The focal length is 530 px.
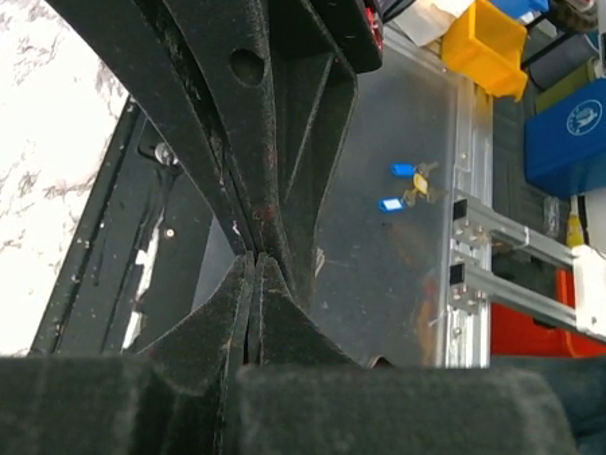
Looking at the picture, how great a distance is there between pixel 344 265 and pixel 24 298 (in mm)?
391

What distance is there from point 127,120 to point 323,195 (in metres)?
0.504

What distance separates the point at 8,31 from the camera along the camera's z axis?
564 millimetres

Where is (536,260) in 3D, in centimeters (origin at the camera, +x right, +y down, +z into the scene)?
(41.2, 5.8, 95.1)

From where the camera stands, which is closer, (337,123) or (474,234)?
(337,123)

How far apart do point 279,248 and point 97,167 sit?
1.610 feet

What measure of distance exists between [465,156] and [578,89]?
1799 millimetres

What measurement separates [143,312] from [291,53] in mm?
467

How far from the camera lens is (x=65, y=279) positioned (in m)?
0.532

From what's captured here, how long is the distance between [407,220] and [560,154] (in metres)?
1.718

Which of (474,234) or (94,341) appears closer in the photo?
(94,341)

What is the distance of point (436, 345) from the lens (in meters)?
0.768

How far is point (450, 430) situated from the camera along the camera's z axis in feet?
0.105

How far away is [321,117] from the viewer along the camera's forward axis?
0.171 m

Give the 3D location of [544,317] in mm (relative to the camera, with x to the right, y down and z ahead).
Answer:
(389, 143, 870)

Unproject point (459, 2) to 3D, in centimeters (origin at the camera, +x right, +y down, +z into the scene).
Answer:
(26.5, -38.2, 88.3)

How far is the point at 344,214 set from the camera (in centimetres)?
74.2

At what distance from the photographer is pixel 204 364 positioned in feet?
0.253

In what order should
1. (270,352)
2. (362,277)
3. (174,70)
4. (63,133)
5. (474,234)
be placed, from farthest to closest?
1. (474,234)
2. (362,277)
3. (63,133)
4. (174,70)
5. (270,352)

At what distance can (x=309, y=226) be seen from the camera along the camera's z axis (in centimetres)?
16.5

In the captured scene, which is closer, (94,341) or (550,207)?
(94,341)

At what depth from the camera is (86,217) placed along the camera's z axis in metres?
0.559

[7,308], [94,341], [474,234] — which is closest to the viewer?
[7,308]
